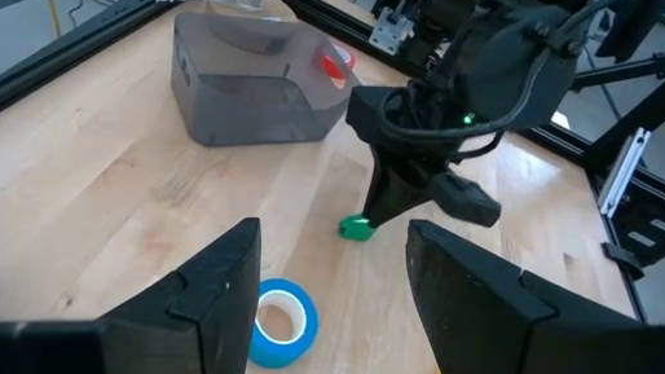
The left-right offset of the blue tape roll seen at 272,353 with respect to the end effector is 2.5 centimeters to the left.
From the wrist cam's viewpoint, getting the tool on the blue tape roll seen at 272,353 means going down.
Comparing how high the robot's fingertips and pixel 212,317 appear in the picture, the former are higher.
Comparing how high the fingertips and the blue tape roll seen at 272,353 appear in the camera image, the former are higher.
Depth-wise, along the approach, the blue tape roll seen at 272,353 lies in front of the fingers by 13.9 centimeters.
